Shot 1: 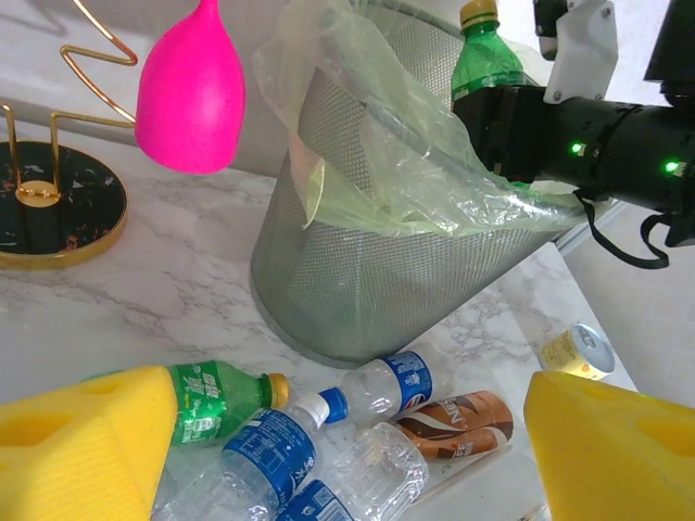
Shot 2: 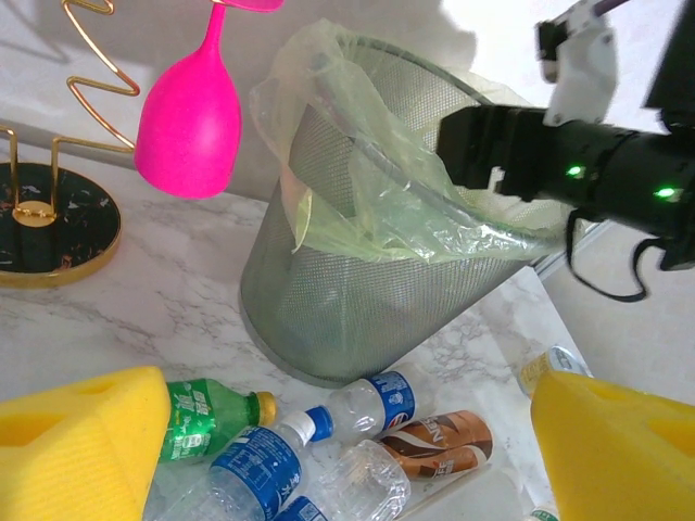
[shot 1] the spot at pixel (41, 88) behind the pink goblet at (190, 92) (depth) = 0.17m
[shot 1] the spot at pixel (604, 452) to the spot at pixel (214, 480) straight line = 0.30m
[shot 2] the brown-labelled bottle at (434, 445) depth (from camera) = 0.42m
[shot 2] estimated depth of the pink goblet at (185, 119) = 0.32m
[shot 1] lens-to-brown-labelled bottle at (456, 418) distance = 0.41m
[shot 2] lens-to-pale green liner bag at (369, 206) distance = 0.27m
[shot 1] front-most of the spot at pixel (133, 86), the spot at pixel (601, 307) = the spot at pixel (133, 86)
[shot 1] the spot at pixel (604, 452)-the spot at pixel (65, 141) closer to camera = the spot at pixel (604, 452)
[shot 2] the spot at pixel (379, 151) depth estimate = 0.26m
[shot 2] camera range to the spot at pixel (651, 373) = 0.71m
